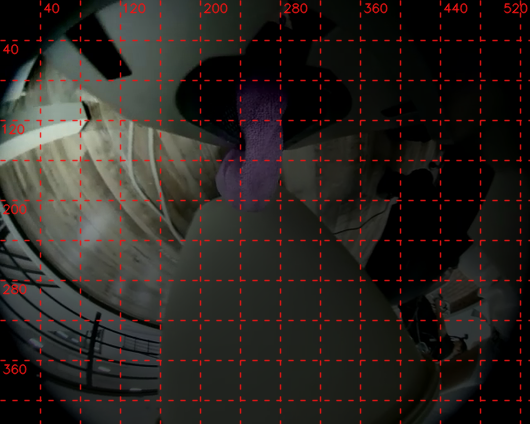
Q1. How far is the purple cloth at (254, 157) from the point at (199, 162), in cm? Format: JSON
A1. {"value_cm": 19.0}

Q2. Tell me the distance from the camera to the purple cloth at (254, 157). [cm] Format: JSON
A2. {"value_cm": 8.7}

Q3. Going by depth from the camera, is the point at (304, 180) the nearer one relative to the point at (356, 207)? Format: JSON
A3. {"value": true}

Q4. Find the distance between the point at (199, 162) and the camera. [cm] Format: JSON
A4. {"value_cm": 22.4}

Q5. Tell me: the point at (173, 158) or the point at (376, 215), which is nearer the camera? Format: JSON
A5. {"value": "point at (173, 158)"}

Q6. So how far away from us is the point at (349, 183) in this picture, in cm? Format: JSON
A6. {"value_cm": 34.8}

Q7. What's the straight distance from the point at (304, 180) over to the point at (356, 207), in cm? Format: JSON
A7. {"value_cm": 30.2}

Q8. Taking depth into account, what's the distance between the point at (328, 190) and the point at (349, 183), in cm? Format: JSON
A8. {"value_cm": 8.9}

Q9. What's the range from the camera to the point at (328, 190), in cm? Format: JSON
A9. {"value_cm": 34.2}

